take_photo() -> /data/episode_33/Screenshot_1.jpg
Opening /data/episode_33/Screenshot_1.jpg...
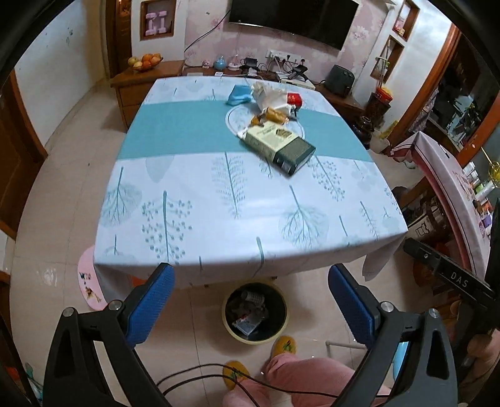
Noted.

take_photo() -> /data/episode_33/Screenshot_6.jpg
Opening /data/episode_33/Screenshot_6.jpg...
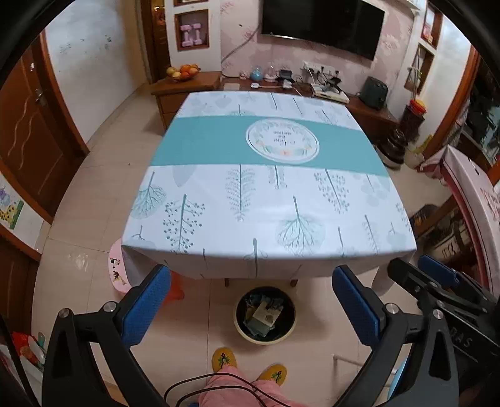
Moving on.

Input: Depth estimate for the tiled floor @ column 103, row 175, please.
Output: roughly 50.9 in
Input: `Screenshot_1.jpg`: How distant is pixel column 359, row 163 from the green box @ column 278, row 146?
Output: roughly 10.0 in
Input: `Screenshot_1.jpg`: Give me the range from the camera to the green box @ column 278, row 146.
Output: roughly 14.2 in
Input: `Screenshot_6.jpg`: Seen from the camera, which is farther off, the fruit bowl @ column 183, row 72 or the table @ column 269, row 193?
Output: the fruit bowl
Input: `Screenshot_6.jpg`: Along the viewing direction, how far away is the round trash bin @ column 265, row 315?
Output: roughly 27.4 in
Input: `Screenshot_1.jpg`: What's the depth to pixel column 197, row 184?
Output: roughly 12.6 in
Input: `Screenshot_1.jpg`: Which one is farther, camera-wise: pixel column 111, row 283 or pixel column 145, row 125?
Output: pixel column 145, row 125
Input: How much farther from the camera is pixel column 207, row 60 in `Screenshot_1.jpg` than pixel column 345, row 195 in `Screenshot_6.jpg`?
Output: 35.1 in
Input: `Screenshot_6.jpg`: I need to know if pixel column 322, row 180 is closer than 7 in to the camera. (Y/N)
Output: N
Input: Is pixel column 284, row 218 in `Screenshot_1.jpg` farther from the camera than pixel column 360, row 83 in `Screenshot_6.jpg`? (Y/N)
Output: N
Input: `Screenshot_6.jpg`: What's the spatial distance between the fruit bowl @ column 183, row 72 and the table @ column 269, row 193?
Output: roughly 54.5 in
